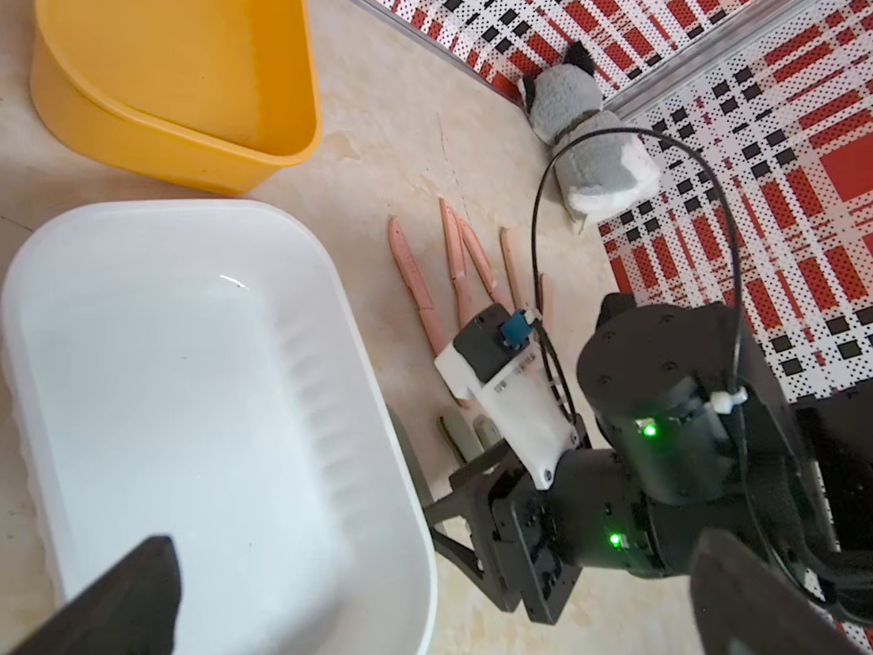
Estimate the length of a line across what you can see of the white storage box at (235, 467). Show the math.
True span: about 16.6 cm
Edge pixels: (40, 520), (390, 426)
Apparent span = sqrt((390 - 40)^2 + (520 - 426)^2) = 362 px
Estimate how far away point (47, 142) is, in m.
0.296
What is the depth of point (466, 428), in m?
0.449
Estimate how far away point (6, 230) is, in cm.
26.6
